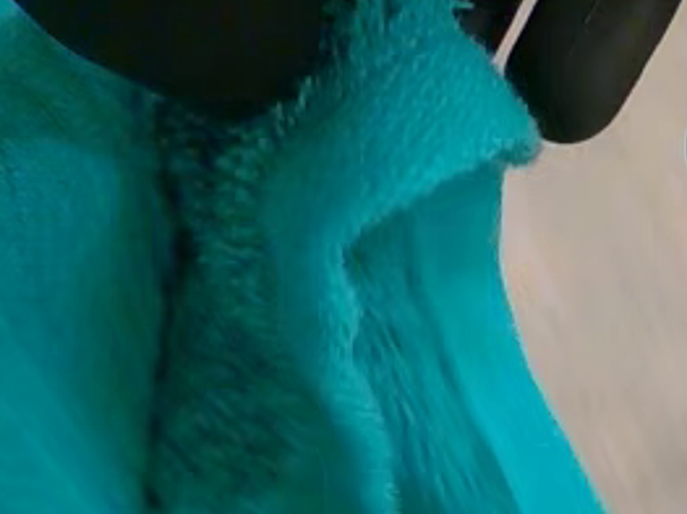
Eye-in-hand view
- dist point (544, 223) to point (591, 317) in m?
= 0.077
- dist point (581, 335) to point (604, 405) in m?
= 0.049
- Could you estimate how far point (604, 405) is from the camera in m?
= 0.633
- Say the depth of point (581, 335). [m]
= 0.657
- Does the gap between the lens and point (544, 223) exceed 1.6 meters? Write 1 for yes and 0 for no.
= 0
